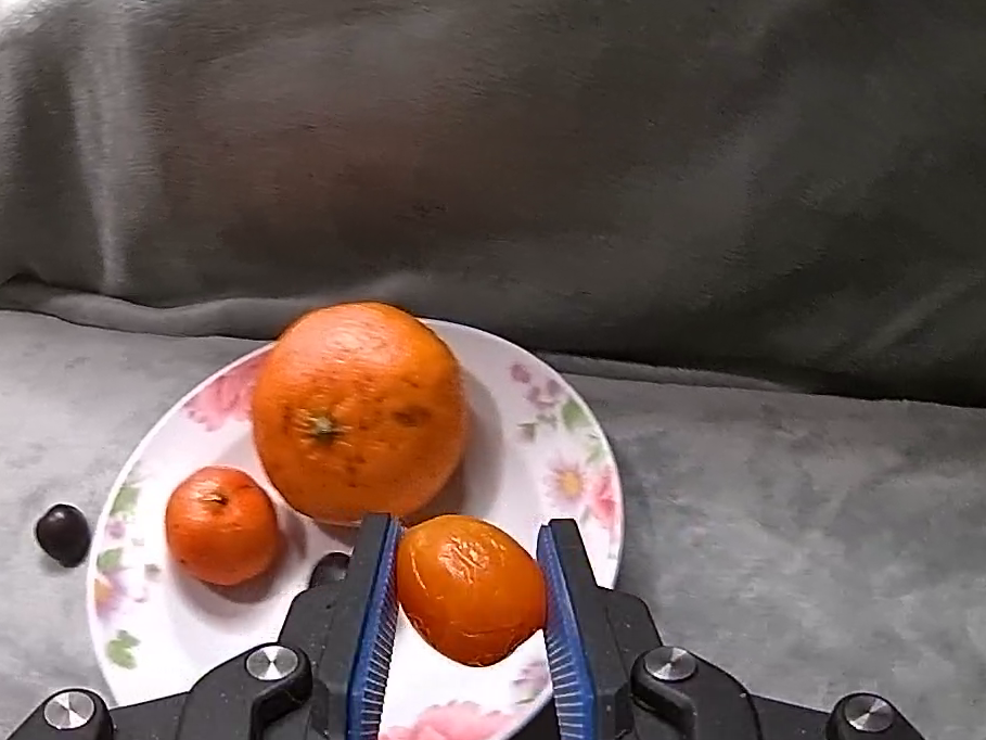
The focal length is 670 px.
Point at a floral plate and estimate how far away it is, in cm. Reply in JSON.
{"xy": [571, 442], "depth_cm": 21.1}
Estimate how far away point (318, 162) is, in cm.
24.0
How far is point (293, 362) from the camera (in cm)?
20.2
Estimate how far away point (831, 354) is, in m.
0.23
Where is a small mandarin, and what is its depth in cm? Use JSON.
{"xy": [471, 588], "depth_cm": 10.4}
